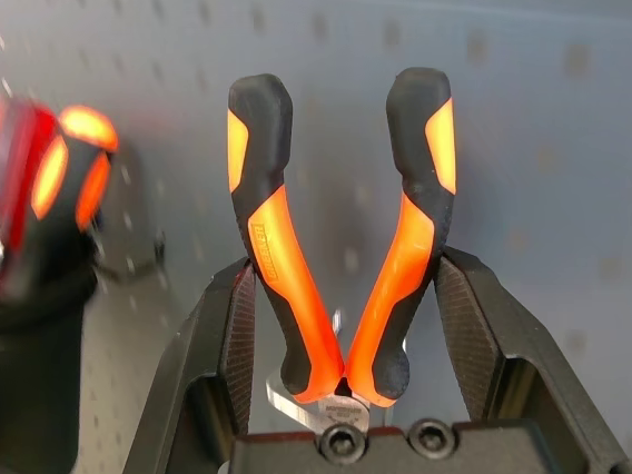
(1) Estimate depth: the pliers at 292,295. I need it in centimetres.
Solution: About 12.9 centimetres
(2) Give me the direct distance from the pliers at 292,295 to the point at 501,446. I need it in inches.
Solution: About 2.9 inches
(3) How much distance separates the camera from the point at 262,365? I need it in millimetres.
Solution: About 228 millimetres
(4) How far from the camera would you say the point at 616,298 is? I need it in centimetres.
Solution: About 13.7 centimetres
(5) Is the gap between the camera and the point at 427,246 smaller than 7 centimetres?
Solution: No
